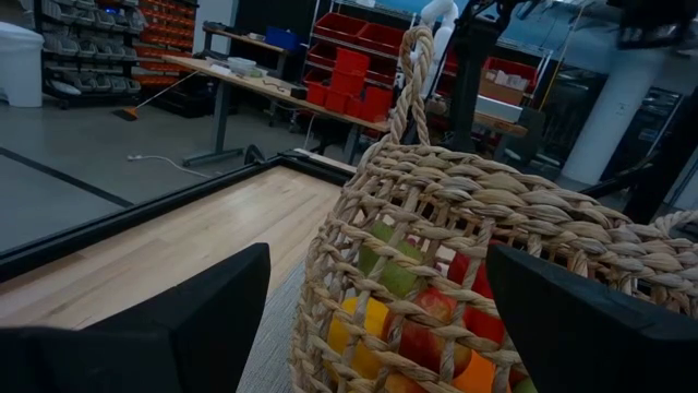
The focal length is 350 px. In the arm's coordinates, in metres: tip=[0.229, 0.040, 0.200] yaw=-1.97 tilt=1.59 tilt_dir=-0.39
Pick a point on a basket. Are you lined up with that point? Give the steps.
Basket: pixel (452, 201)
Spot straight below the gripper: below the picture
Error right in the picture ≈ 0.043 m
Error up in the picture ≈ 0.080 m
Picture right, in the arm's axes = (cos(yaw), sin(yaw)) = (cos(-1.97), sin(-1.97)) = (-0.389, -0.921)
Picture up, in the arm's axes = (-sin(yaw), cos(yaw)) = (0.921, -0.389)
Move = error right × picture right + error up × picture up = 0.043 × (-0.389, -0.921) + 0.080 × (0.921, -0.389) = (0.057, -0.071) m
New position = tip + move = (0.229, 0.040) + (0.057, -0.071) = (0.286, -0.031) m
Distance to move = √(0.057² + (-0.071)²) = 0.091 m
Lined up (within 0.02 m)? 0.091 ≥ 0.02, so no
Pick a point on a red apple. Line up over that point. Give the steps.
Red apple: pixel (422, 344)
Spot straight below the gripper: below the picture
Error right in the picture ≈ 0.041 m
Error up in the picture ≈ 0.039 m
Picture right, in the arm's axes = (cos(yaw), sin(yaw)) = (cos(-1.97), sin(-1.97)) = (-0.389, -0.921)
Picture up, in the arm's axes = (-sin(yaw), cos(yaw)) = (0.921, -0.389)
Move = error right × picture right + error up × picture up = 0.041 × (-0.389, -0.921) + 0.039 × (0.921, -0.389) = (0.020, -0.053) m
New position = tip + move = (0.229, 0.040) + (0.020, -0.053) = (0.249, -0.013) m
Distance to move = √(0.020² + (-0.053)²) = 0.057 m
Already lined up (within 0.02 m)? 0.057 ≥ 0.02, so no
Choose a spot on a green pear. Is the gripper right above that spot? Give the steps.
Green pear: pixel (398, 278)
Spot straight below the gripper: below the picture
Error right in the picture ≈ 0.026 m
Error up in the picture ≈ 0.063 m
Picture right, in the arm's axes = (cos(yaw), sin(yaw)) = (cos(-1.97), sin(-1.97)) = (-0.389, -0.921)
Picture up, in the arm's axes = (-sin(yaw), cos(yaw)) = (0.921, -0.389)
Move = error right × picture right + error up × picture up = 0.026 × (-0.389, -0.921) + 0.063 × (0.921, -0.389) = (0.048, -0.048) m
New position = tip + move = (0.229, 0.040) + (0.048, -0.048) = (0.277, -0.008) m
Distance to move = √(0.048² + (-0.048)²) = 0.068 m
Lined up (within 0.02 m)? 0.068 ≥ 0.02, so no
